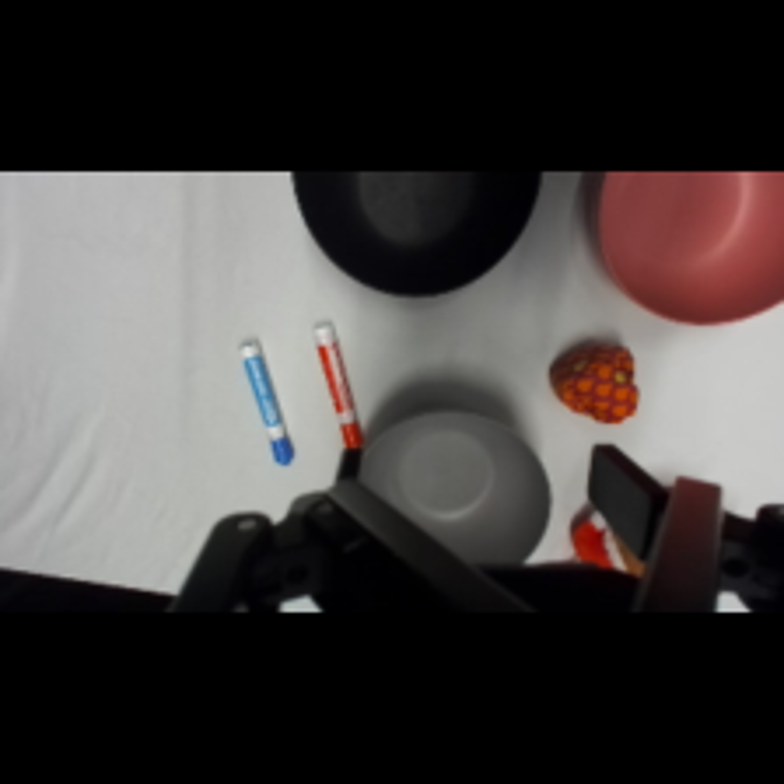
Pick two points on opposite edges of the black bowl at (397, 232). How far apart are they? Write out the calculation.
Physical span ≈ 15.1 cm
Edges: (313, 234), (519, 234)
Span in the image = 519 - 313 = 206 px
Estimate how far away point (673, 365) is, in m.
0.382
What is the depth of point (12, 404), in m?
0.431
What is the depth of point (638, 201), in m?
0.344
